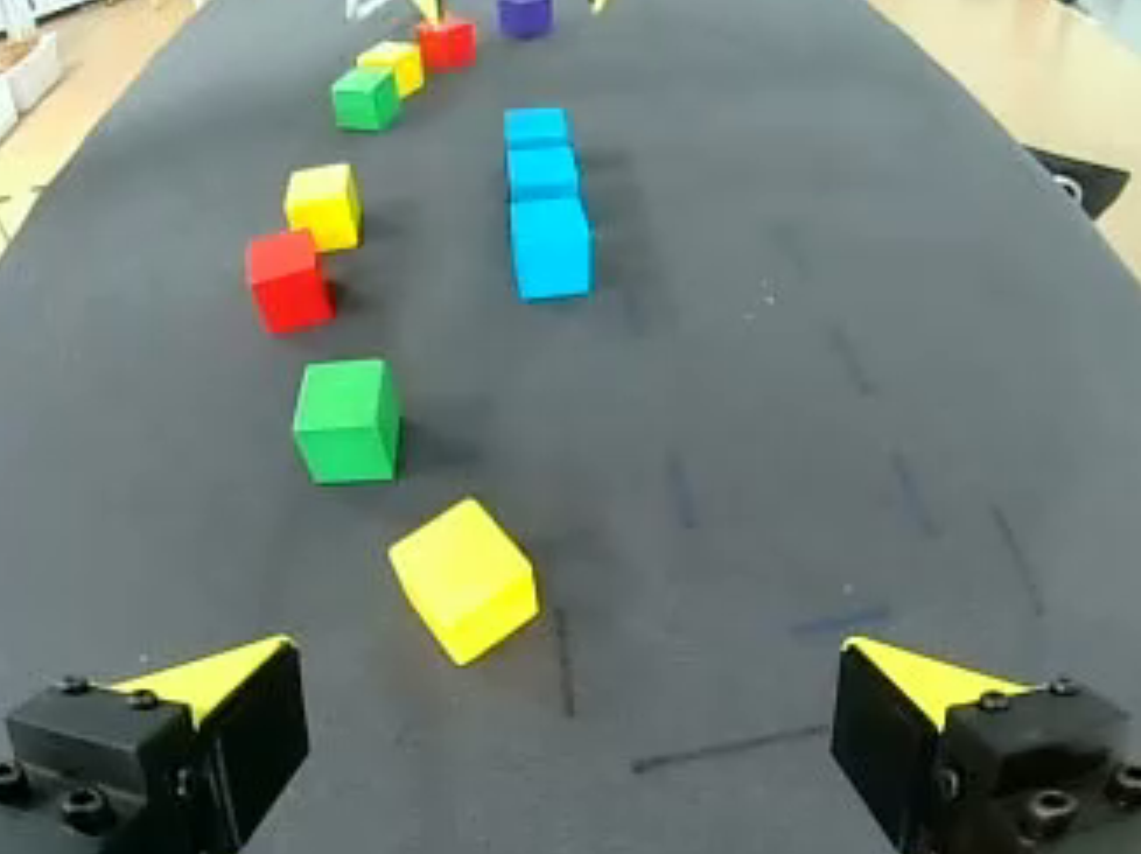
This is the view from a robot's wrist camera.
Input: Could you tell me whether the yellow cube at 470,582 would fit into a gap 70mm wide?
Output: Yep
